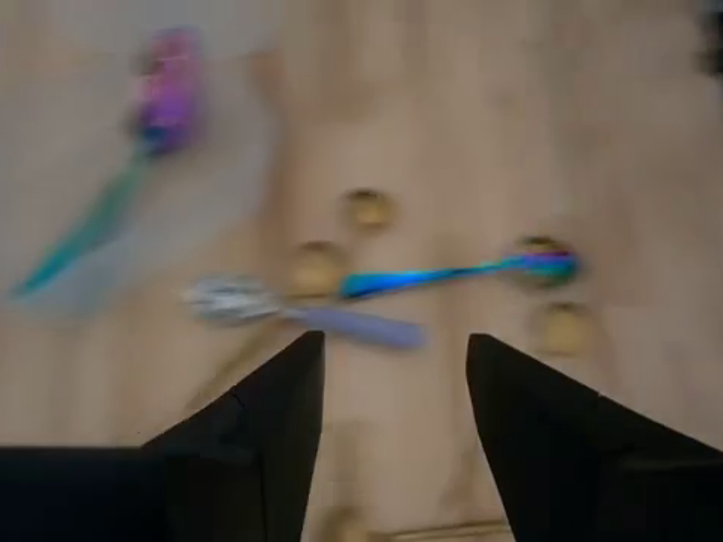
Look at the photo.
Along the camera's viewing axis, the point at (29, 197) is 0.346 meters out.
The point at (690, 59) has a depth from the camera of 0.501 meters.
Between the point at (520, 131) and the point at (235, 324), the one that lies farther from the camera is the point at (520, 131).
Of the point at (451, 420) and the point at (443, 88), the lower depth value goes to the point at (451, 420).
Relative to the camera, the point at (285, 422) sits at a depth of 0.067 meters.
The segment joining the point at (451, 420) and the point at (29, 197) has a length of 0.339 meters.
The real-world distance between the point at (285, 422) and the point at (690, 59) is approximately 0.607 meters.
